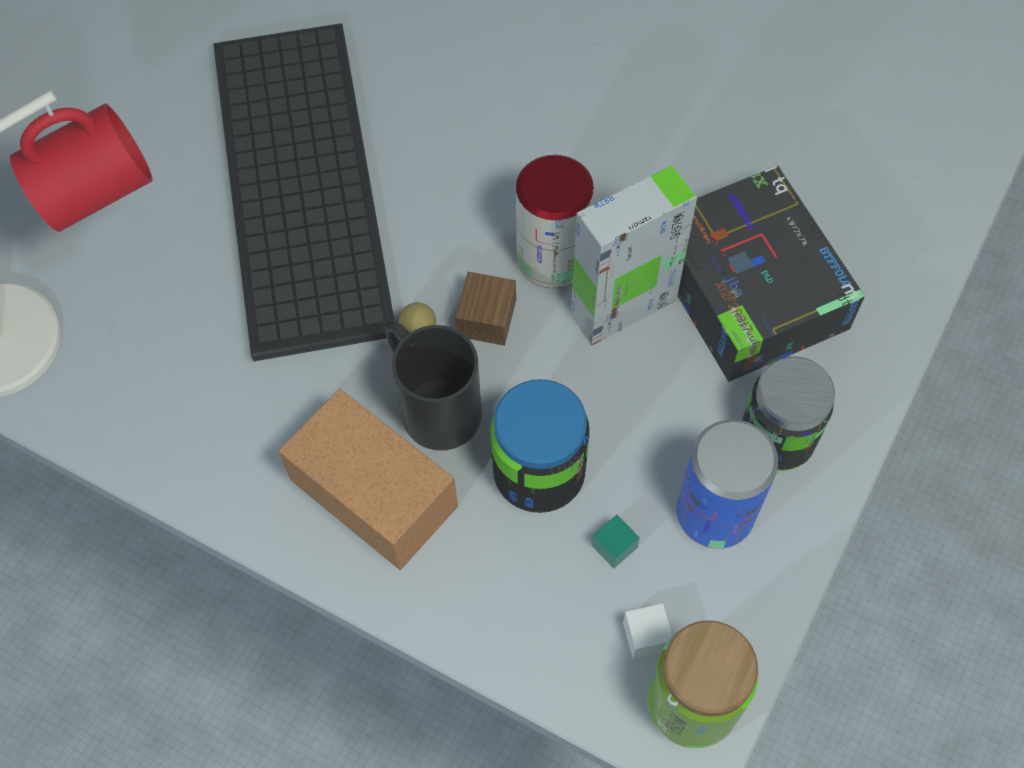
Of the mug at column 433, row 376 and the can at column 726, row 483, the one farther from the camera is the mug.
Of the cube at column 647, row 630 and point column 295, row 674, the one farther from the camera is point column 295, row 674.
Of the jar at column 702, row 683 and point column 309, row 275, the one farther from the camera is point column 309, row 275.
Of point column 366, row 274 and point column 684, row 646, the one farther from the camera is point column 366, row 274.
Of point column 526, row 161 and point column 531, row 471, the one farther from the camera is point column 526, row 161.
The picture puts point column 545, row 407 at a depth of 1061 mm.
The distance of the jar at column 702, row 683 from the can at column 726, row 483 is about 153 mm.
